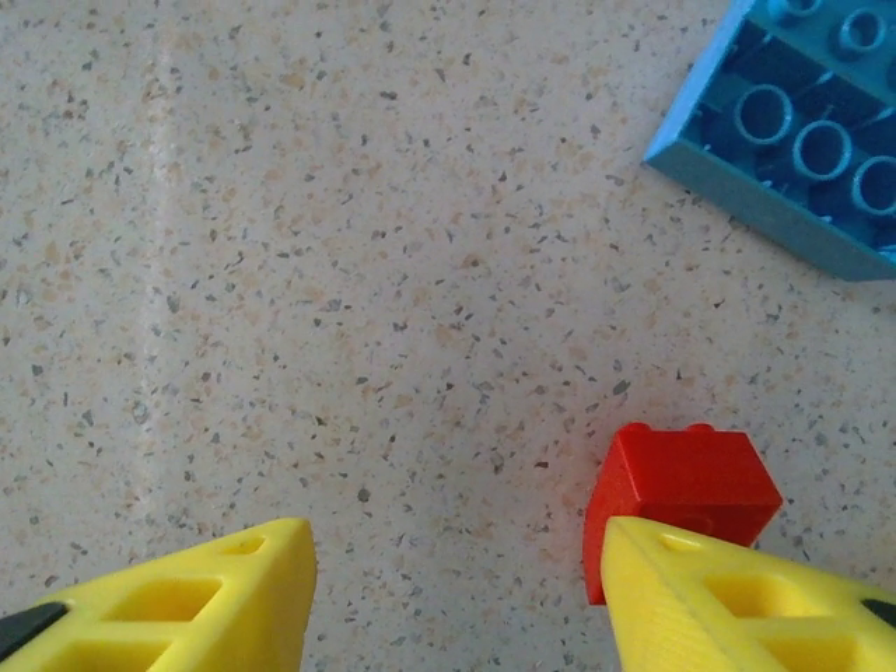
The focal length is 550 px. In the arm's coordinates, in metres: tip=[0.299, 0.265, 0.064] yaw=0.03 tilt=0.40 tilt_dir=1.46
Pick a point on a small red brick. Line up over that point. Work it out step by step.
Small red brick: pixel (686, 483)
Where the gripper would land: (444, 459)
Gap right in the image ≈ 0.051 m
Gap up in the image ≈ 0.002 m
Image right, in the arm's axes = (cos(yaw), sin(yaw)) = (cos(0.03), sin(0.03)) = (1.000, 0.030)
Image up, in the arm's axes = (-sin(yaw), cos(yaw)) = (-0.030, 1.000)
Move = gap right * image right + gap up * image up = 0.051 * (1.000, 0.030) + 0.002 * (-0.030, 1.000) = (0.051, 0.004) m
Target = tip + move = (0.299, 0.265) + (0.051, 0.004) = (0.350, 0.269) m
Length of the move = sqrt(0.051^2 + 0.004^2) = 0.051 m
Lined up before moving (within 0.02 m)? 0.051 >= 0.02, so no
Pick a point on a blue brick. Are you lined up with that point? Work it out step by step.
Blue brick: pixel (798, 156)
Where the gripper would land: (444, 459)
Gap right in the image ≈ 0.079 m
Gap up in the image ≈ 0.074 m
Image right, in the arm's axes = (cos(yaw), sin(yaw)) = (cos(0.03), sin(0.03)) = (1.000, 0.030)
Image up, in the arm's axes = (-sin(yaw), cos(yaw)) = (-0.030, 1.000)
Move = gap right * image right + gap up * image up = 0.079 * (1.000, 0.030) + 0.074 * (-0.030, 1.000) = (0.077, 0.076) m
Target = tip + move = (0.299, 0.265) + (0.077, 0.076) = (0.376, 0.341) m
Length of the move = sqrt(0.077^2 + 0.076^2) = 0.108 m
Lined up (within 0.02 m)? 0.108 >= 0.02, so no
